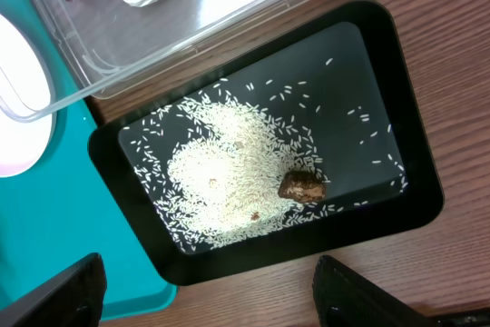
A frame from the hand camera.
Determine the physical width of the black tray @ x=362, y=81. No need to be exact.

Around 276 millimeters

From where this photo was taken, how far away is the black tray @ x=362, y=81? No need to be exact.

Around 247 millimeters

